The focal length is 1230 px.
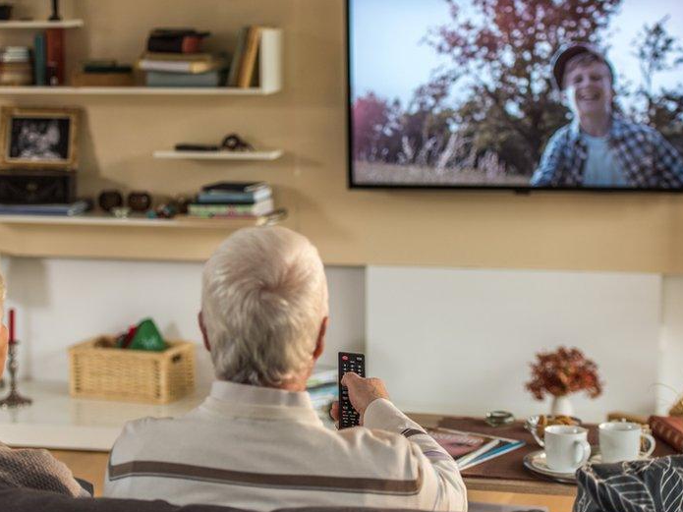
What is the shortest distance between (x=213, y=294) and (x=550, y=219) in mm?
2988

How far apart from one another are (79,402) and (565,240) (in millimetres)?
2052

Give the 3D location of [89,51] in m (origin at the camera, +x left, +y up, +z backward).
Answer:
(1.03, 0.83, -5.01)

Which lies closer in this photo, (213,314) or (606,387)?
(213,314)

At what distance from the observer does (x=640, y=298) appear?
469 centimetres

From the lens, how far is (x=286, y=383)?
1.94 metres

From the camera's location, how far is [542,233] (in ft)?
15.6

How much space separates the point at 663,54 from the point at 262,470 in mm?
3020

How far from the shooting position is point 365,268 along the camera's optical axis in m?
4.96

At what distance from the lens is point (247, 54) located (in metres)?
4.70

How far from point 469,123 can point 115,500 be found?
3040 mm

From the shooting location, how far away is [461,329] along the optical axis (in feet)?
15.9

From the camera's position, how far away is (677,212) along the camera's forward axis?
182 inches

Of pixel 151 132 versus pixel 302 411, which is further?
pixel 151 132

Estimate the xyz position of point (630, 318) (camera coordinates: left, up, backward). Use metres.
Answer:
(-1.10, -0.24, -4.71)

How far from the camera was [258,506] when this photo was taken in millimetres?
1858

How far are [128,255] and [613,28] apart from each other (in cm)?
214

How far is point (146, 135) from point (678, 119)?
2.08 meters

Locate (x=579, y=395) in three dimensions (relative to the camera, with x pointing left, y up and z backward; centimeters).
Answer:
(-91, -54, -475)

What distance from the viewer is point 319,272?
1.98 m
